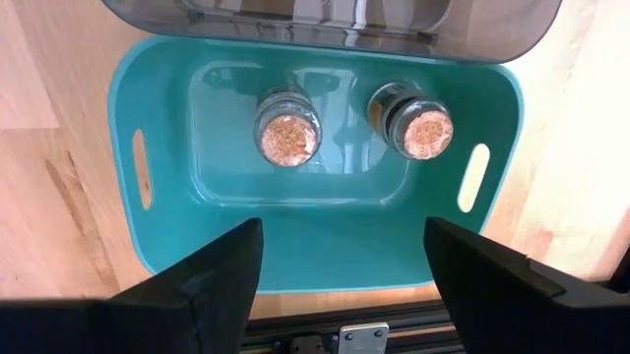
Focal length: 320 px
- How big is the sideways gap from the hand to the teal tray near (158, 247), and which way?
- Left 10.3 cm
- Find the gripper-frame vertical offset from the pointing axis to the teal tray.
- Down 4.9 cm
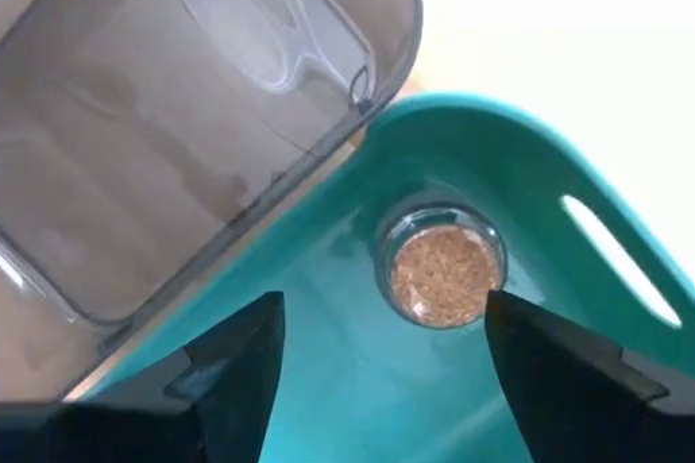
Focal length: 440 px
- How big is the sideways gap from the hand to the pinkish-brown-lidded jar near (441, 276), and which way?
- Right 1.6 cm
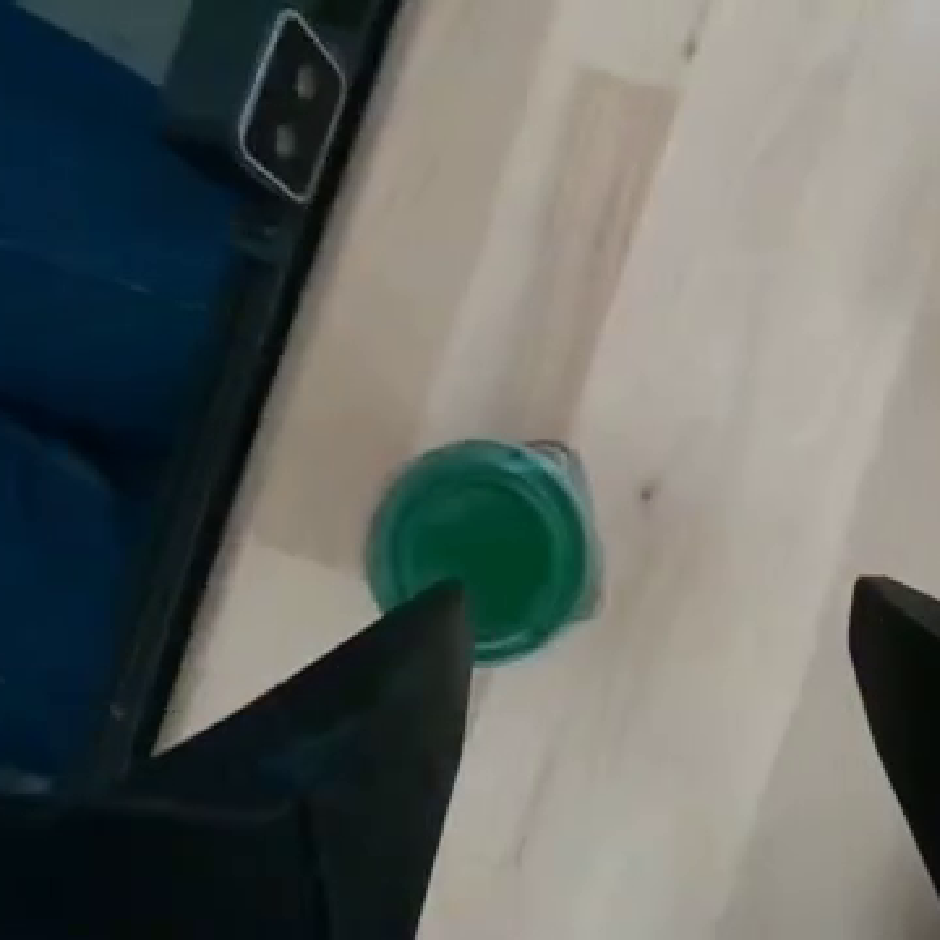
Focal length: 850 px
- How big is the sideways gap from the hand to the green-lidded jar, and which way?
- Left 3.2 cm
